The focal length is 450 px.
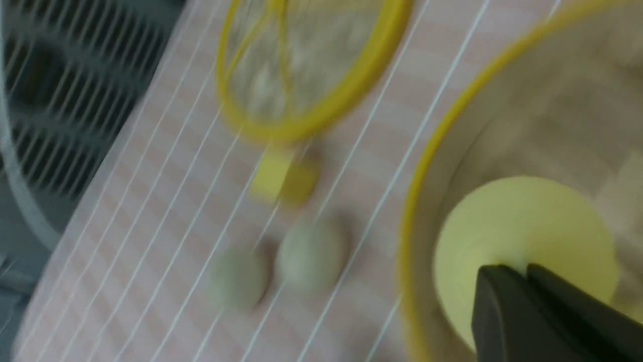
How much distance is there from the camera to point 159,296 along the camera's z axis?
1.489 ft

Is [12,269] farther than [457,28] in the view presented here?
Yes

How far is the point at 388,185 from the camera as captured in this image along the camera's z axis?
293 millimetres

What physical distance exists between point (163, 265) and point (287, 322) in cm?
19.6

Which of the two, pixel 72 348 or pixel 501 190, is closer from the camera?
pixel 501 190

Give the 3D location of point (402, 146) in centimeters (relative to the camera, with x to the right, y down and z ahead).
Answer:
(4.6, -2.7, 29.3)

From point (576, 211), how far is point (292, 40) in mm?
307

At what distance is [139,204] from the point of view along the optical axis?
0.53 m

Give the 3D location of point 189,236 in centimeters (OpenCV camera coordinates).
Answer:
(-14.0, 4.6, 45.0)

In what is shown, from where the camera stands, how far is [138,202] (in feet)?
1.74

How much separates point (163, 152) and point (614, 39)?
18.18 inches

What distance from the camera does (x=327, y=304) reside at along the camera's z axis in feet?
1.00

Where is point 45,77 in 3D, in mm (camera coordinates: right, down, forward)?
(-400, -156, 640)

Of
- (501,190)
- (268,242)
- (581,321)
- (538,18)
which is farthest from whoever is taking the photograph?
(268,242)

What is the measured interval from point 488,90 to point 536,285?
149 millimetres

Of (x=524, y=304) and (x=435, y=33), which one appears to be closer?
(x=524, y=304)

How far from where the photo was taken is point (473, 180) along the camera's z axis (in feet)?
0.82

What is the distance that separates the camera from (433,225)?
0.25m

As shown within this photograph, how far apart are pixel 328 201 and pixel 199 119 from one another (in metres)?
0.24

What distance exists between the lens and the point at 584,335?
3.26 inches

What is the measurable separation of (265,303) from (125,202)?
0.942 ft

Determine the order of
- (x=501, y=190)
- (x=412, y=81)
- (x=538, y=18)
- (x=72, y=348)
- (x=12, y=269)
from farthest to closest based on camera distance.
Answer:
(x=12, y=269) → (x=72, y=348) → (x=412, y=81) → (x=538, y=18) → (x=501, y=190)

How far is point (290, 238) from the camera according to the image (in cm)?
29.8
